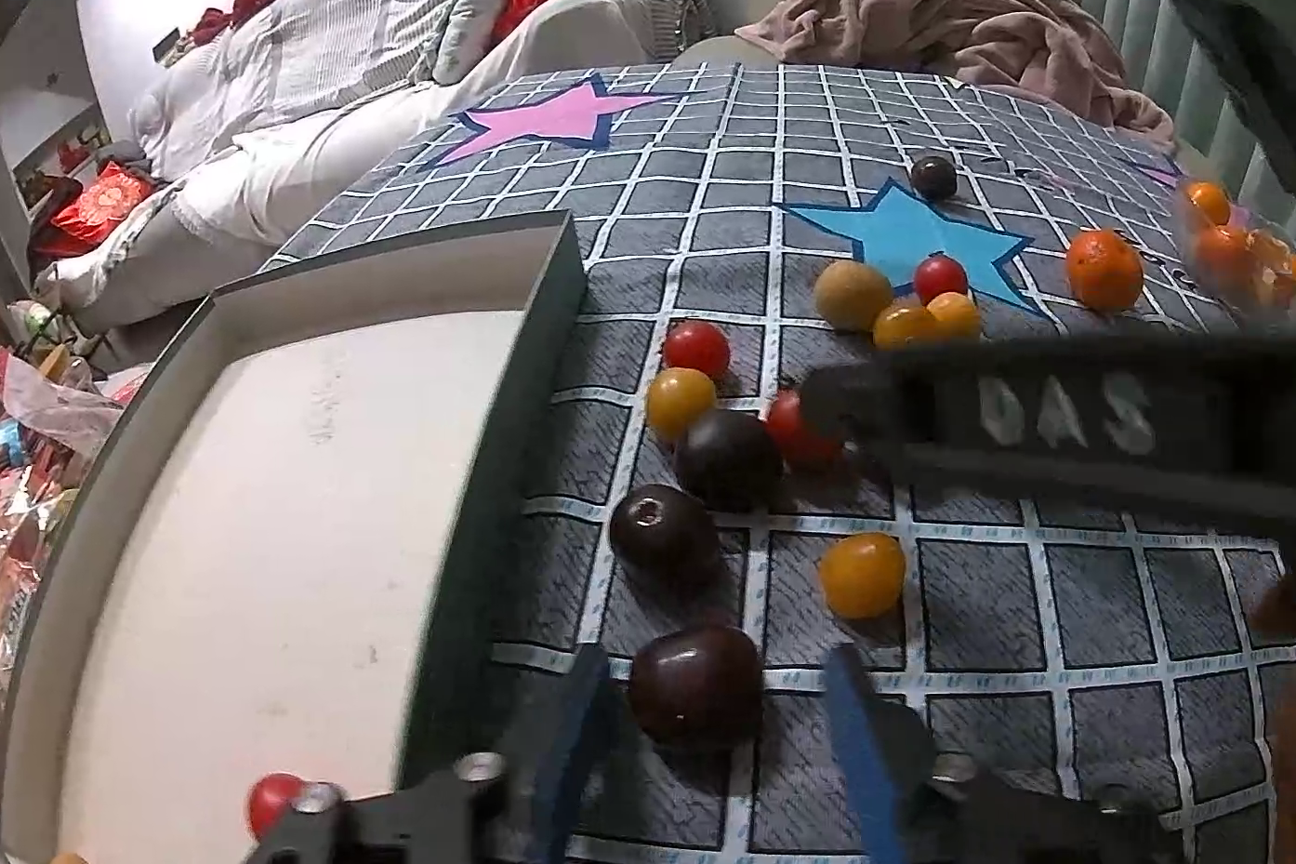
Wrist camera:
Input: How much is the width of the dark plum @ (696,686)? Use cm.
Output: about 2.7 centimeters
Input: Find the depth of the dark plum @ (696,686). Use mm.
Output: about 107 millimeters
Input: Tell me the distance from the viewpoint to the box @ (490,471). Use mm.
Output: about 129 millimeters
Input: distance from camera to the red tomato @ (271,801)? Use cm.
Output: about 8.5 centimeters
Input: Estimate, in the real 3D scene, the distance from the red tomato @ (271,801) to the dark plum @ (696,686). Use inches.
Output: about 4.0 inches
